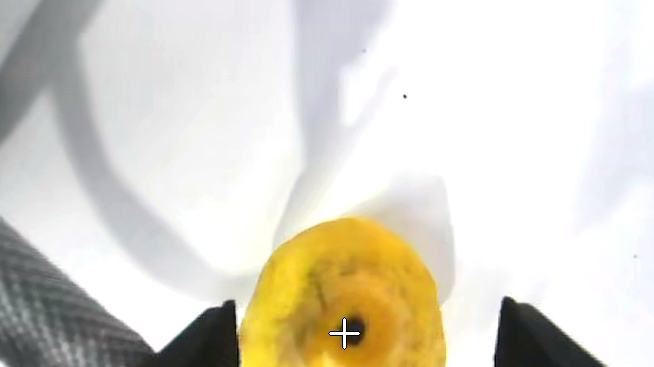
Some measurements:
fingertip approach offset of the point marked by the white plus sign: 2.0 centimeters.
